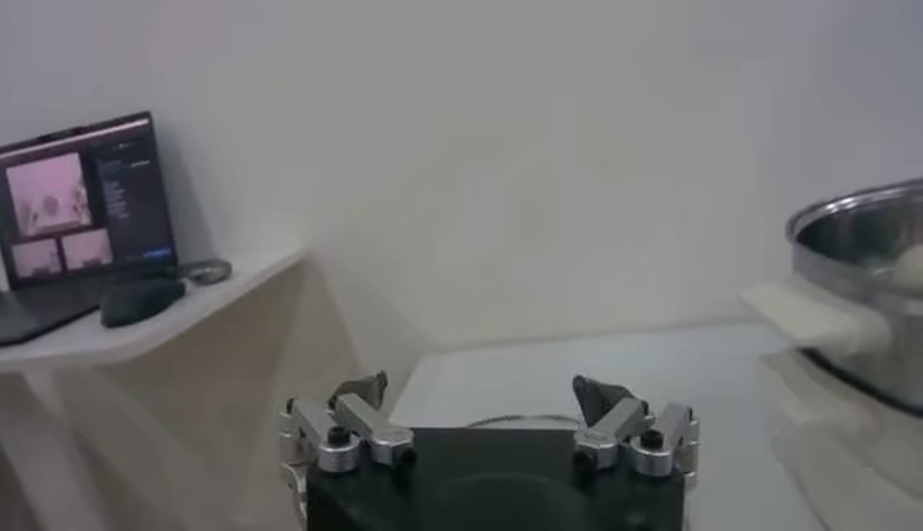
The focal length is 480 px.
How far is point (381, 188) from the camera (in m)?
0.72
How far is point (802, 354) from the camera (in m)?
0.32
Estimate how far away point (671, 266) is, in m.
0.67
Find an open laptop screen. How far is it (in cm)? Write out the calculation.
Pixel: (90, 202)
Edges: (68, 131), (92, 271)
Apparent size = sqrt((92 - 68)**2 + (271 - 131)**2) = 142 px
True size ~ 23.1 cm
Depth = focal length * true size / apparent size = 480 * 23.1 / 142 = 78.1 cm
